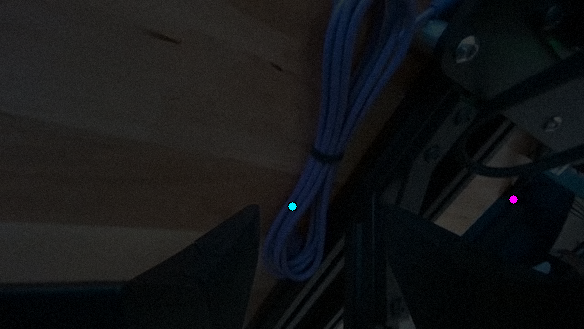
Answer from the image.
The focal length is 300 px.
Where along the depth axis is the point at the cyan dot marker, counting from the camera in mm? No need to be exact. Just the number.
162

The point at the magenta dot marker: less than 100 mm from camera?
no

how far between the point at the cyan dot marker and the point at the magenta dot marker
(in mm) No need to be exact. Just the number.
216

